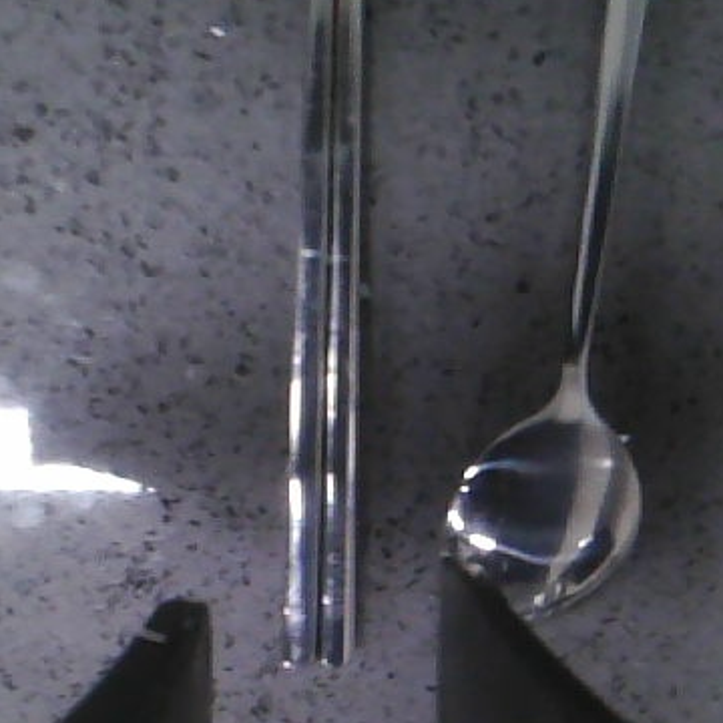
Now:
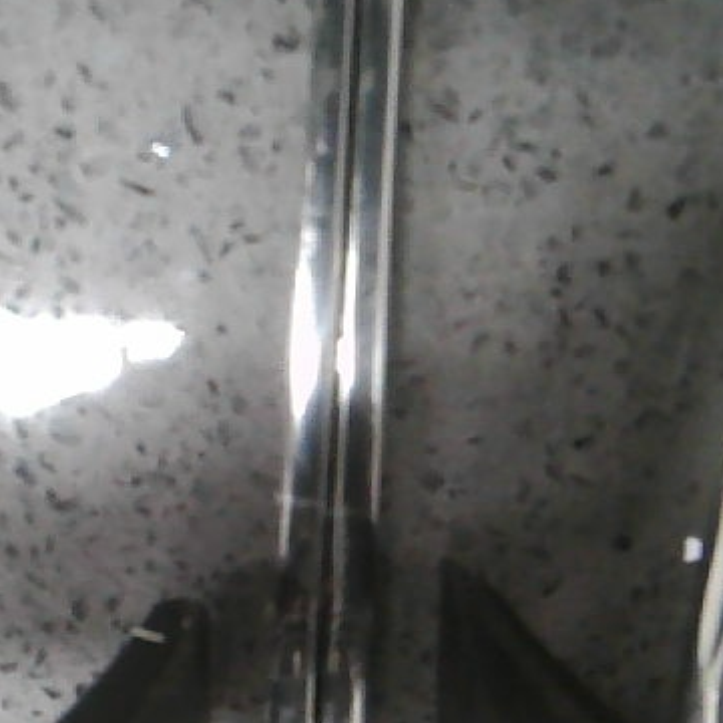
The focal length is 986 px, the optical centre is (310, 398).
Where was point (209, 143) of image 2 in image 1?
[245, 25]
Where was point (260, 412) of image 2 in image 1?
[281, 203]
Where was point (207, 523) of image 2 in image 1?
[249, 281]
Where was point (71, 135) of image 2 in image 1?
[159, 22]
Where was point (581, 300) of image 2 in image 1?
[484, 120]
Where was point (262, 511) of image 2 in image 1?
[285, 272]
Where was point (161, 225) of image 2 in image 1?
[215, 79]
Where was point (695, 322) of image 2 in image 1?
[557, 132]
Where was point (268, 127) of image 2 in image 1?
[281, 14]
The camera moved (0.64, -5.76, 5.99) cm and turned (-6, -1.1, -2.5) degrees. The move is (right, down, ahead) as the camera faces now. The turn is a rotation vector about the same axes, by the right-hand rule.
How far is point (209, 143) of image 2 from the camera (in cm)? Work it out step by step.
In image 1: (245, 25)
Lens distortion: small
Without the rotation = (245, 25) rotated by (6, 1.1, 2.5) degrees = (281, -100)
Shift in y = -100 − 143 = -243 px
Pixels from centre = -100 − 398 = -498 px
Depth = (focal length × move down − pixels from centre × move ahead) ÷ shift = (986 × (-5.76) − (-498) × 5.99) ÷ (-243) = (-5679.36 − (-2983.02)) ÷ (-243) = -2696.34 ÷ (-243) = 11.1 cm
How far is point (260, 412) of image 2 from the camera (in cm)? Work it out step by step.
In image 1: (281, 203)
Lens distortion: small
Without the rotation = (281, 203) rotated by (6, 1.1, 2.5) degrees = (310, 92)
Shift in y = 92 − 412 = -320 px
Pixels from centre = 92 − 398 = -306 px
Depth = (focal length × move down − pixels from centre × move ahead) ÷ shift = (986 × (-5.76) − (-306) × 5.99) ÷ (-320) = (-5679.36 − (-1832.94)) ÷ (-320) = -3846.42 ÷ (-320) = 12.0 cm
